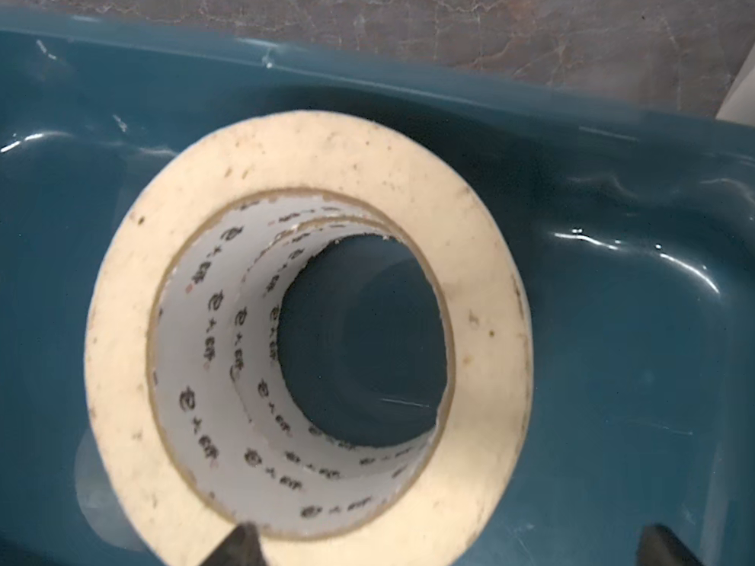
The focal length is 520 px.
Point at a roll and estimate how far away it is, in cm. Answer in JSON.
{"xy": [215, 455], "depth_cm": 14.3}
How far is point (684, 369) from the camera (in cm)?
18.4
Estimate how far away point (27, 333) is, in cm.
22.9
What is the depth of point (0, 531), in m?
0.228
